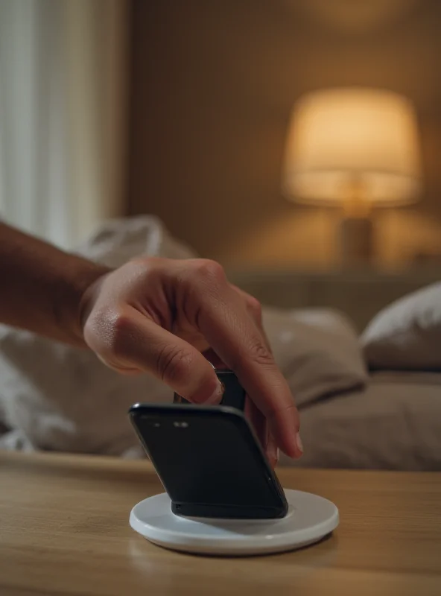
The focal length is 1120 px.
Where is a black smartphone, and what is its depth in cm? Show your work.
Location: (209, 462)
Endpoints: (133, 405), (284, 515)
Apparent size = sqrt((284 - 133)^2 + (515 - 405)^2) = 187 px
Real size: about 10.4 cm
Depth = focal length * real size / apparent size = 1120 * 10.4 / 187 = 62.3 cm
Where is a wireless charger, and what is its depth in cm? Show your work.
Location: (235, 531)
Endpoints: (134, 528), (337, 525)
Apparent size = sqrt((337 - 134)^2 + (528 - 525)^2) = 203 px
Real size: about 11.2 cm
Depth = focal length * real size / apparent size = 1120 * 11.2 / 203 = 61.8 cm
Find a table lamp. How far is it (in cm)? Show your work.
Location: (353, 158)
Endpoints: (349, 88), (359, 262)
Apparent size = sqrt((359 - 349)^2 + (262 - 88)^2) = 174 px
Real size: about 37.5 cm
Depth = focal length * real size / apparent size = 1120 * 37.5 / 174 = 241.4 cm
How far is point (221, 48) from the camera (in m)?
2.894
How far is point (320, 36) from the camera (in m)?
2.789
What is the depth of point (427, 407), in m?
1.036
